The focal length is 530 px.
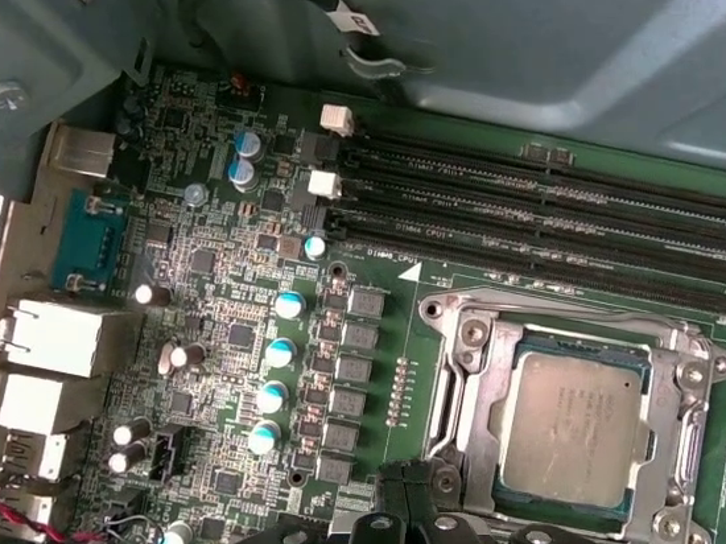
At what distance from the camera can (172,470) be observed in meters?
0.15

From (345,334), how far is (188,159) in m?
0.08

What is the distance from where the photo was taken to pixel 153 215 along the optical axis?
0.17m

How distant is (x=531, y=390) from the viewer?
0.519 feet

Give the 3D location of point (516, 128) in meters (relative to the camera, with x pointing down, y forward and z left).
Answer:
(-0.048, 0.173, -0.051)

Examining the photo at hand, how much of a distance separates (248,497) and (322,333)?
0.06m

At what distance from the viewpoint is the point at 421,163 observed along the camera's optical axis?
16.9 centimetres

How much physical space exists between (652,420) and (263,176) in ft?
0.47

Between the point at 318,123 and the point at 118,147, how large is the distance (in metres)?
0.06

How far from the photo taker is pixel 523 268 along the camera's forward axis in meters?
0.16

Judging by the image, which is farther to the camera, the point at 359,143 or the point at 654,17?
the point at 359,143

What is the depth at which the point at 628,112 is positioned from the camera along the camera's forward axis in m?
0.15

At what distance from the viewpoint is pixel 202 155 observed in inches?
6.64

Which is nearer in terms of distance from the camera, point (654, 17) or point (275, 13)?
point (654, 17)

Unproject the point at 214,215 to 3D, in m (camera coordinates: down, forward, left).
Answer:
(-0.018, 0.168, 0.048)

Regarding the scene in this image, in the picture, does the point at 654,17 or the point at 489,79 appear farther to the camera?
the point at 489,79

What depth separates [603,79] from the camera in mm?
136

